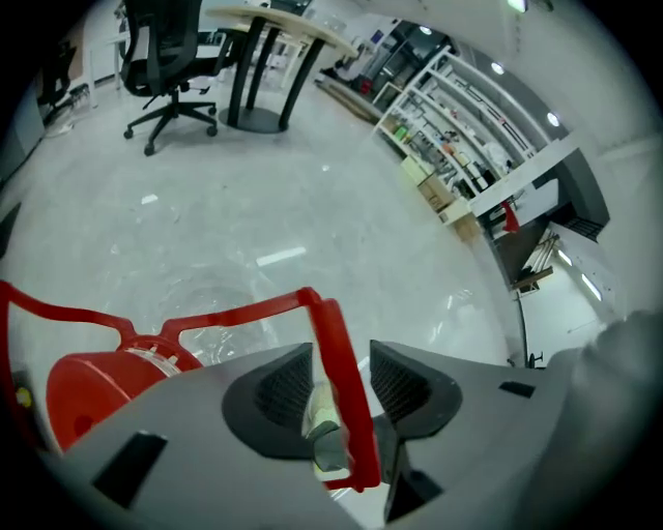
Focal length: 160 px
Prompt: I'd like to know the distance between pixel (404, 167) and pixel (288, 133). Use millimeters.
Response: ~1696 millimeters

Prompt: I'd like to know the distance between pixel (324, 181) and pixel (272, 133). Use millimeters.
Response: ~594 millimeters

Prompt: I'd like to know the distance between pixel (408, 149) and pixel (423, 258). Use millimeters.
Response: ~2126 millimeters

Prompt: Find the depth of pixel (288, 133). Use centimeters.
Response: I'd say 99.6 centimeters.

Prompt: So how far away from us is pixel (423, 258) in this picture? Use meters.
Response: 1.174 meters.

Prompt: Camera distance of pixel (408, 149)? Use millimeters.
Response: Its depth is about 2095 millimeters.

